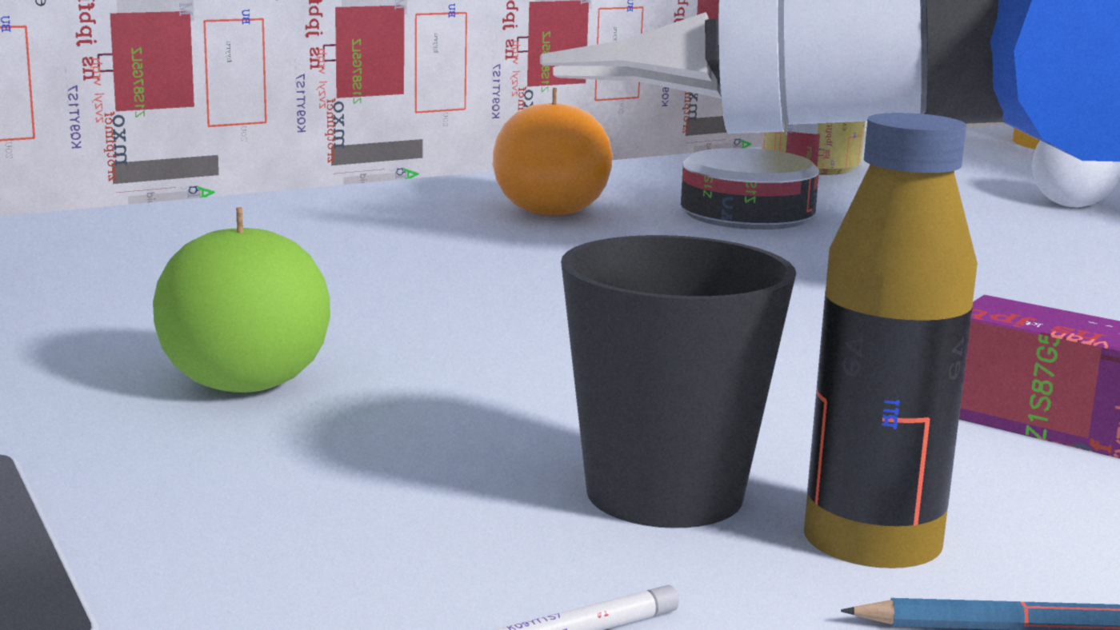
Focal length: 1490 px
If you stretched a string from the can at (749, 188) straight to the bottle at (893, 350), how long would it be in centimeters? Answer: around 44.4 cm
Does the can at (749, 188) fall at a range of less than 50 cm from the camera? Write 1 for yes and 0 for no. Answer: 0
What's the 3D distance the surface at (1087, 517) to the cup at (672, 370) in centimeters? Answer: around 16.5 cm
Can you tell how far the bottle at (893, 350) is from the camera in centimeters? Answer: around 46.0 cm
